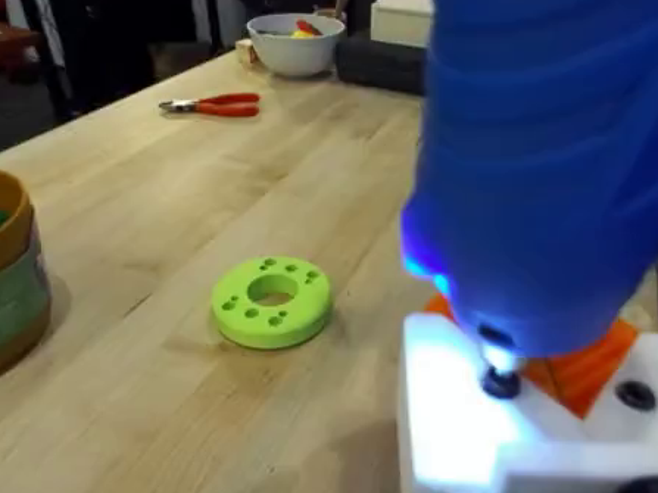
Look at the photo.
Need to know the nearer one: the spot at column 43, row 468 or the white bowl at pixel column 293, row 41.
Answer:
spot at column 43, row 468
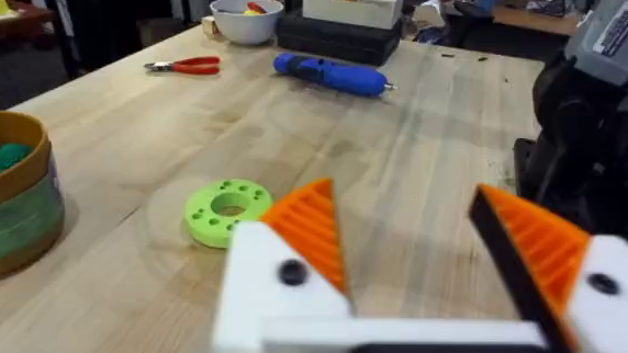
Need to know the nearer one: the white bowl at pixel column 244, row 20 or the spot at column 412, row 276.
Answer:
spot at column 412, row 276
